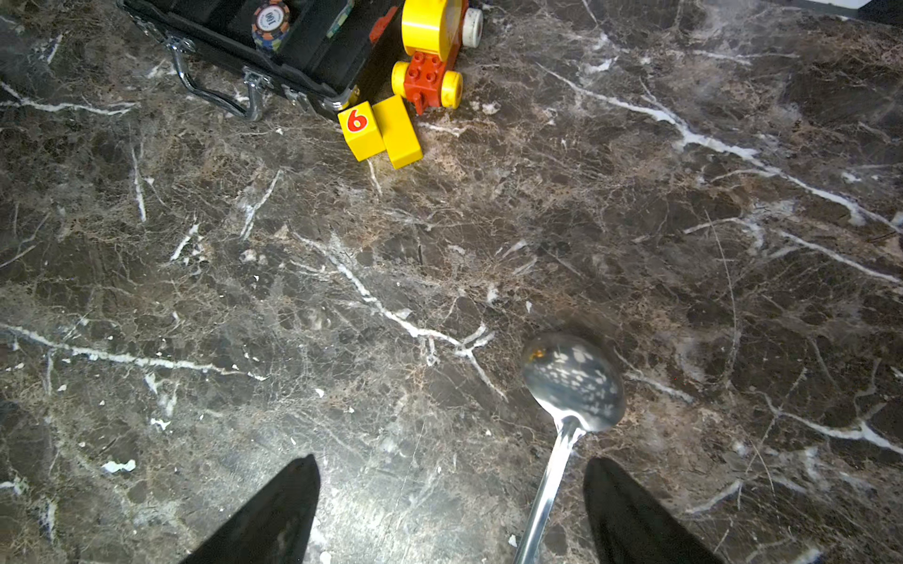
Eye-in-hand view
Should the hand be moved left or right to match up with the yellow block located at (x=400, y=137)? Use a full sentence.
Compared with the jaws, the yellow block located at (x=400, y=137) is off to the left.

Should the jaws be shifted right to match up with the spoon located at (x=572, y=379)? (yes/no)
yes

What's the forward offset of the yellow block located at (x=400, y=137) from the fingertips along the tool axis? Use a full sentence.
The along-axis distance from the fingertips to the yellow block located at (x=400, y=137) works out to 24.5 centimeters.

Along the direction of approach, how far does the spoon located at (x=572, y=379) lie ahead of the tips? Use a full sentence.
The gripper's remaining advance to be level with the spoon located at (x=572, y=379) is 10.4 centimeters.

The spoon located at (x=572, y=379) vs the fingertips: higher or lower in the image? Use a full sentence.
In the image, the spoon located at (x=572, y=379) appears higher than the fingertips.

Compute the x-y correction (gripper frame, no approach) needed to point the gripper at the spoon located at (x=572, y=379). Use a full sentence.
In the end effector's frame, pointing the fingers straight at the spoon located at (x=572, y=379) calls for a shift of 8.3 centimeters right and 5.8 centimeters down.

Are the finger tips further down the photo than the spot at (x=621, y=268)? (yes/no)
Yes.

